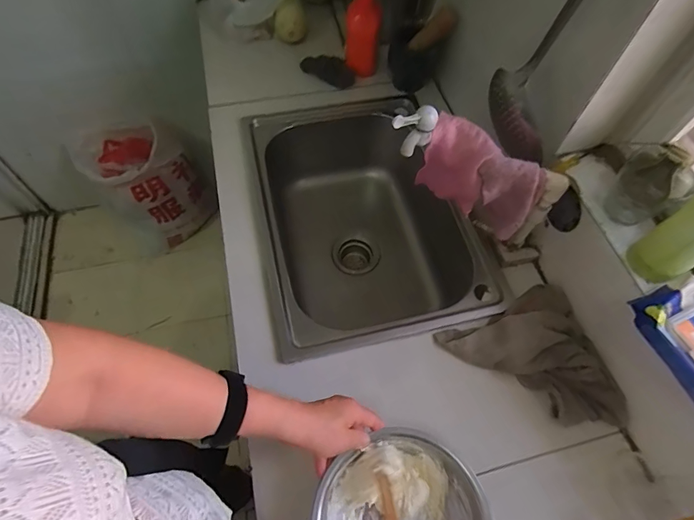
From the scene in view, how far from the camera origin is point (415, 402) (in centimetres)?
59.0

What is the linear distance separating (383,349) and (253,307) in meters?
0.226

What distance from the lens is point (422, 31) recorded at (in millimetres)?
883

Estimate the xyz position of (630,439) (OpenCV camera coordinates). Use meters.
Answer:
(0.408, 0.259, 0.580)

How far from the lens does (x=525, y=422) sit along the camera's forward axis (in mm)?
581

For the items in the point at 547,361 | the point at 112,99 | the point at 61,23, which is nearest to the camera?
the point at 547,361

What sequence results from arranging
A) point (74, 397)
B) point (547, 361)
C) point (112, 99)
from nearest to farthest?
point (74, 397) < point (547, 361) < point (112, 99)

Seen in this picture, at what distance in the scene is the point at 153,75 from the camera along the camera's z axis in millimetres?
1497

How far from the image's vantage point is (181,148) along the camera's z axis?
142.7 centimetres

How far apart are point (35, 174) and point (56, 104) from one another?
302 mm

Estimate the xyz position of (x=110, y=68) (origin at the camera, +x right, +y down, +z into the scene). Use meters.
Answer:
(-0.834, -0.676, 1.422)

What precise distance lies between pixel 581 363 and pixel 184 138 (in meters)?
1.428

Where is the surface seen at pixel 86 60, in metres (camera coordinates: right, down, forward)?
(-0.878, -0.673, 1.358)

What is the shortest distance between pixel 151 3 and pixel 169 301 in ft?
3.302

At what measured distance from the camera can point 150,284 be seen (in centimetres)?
157.4

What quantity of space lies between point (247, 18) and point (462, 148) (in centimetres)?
72.5

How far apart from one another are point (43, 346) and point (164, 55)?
1.485m

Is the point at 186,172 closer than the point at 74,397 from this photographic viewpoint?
No

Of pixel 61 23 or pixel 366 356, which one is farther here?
pixel 61 23

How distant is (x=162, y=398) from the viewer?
35.8 cm

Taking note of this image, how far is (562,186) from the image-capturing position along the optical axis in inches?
22.86

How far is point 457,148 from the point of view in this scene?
0.618 meters

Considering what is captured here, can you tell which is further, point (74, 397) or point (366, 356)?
point (366, 356)
